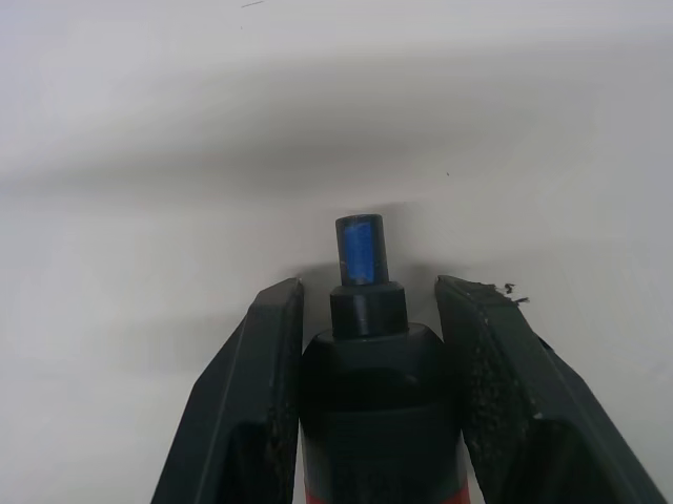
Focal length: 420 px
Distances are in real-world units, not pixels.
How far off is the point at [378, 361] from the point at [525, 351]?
Close to 1.1 in.
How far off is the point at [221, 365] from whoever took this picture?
Depth: 2.7 in.
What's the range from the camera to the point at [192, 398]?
2.5 in from the camera.
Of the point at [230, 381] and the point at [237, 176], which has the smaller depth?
That would be the point at [230, 381].
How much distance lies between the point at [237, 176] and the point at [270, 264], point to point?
I'd say 1.0 in.
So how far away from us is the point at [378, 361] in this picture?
The depth is 3.2 in.
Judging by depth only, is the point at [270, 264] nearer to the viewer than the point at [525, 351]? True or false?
false
